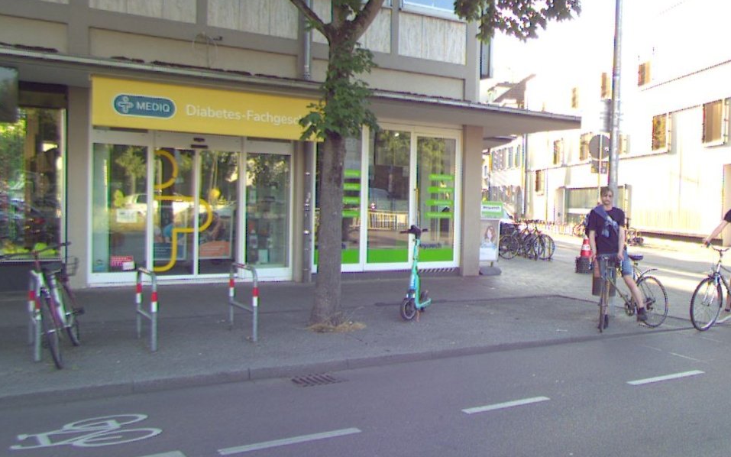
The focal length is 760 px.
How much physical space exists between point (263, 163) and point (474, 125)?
427 centimetres

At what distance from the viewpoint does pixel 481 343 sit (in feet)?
27.9

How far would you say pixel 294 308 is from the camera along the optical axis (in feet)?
36.0

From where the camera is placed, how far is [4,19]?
472 inches

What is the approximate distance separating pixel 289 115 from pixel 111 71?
2533mm

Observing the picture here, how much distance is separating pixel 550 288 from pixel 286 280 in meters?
4.72

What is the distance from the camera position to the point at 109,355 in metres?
7.83

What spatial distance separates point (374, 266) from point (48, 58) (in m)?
6.58

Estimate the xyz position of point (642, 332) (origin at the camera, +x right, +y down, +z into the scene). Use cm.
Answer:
(357, 129, 936)

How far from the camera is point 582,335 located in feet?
29.9

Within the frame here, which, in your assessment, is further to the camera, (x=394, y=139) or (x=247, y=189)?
(x=394, y=139)

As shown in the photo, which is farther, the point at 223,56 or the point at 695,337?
the point at 223,56

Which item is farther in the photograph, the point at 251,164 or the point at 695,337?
the point at 251,164

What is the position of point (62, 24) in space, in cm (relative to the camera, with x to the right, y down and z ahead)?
(-449, -296, 1234)

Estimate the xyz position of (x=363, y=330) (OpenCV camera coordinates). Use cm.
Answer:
(0, 117, 918)

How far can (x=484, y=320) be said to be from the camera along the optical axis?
10.0 m

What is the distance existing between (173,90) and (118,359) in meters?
4.82

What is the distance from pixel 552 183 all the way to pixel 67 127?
160 feet

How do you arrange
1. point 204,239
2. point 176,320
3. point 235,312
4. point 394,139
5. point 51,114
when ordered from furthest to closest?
point 394,139 > point 204,239 > point 51,114 > point 235,312 > point 176,320

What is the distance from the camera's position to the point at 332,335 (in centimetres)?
891

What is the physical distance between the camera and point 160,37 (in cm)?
1292

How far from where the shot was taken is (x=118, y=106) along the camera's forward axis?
1109cm

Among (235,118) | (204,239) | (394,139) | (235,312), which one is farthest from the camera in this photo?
(394,139)
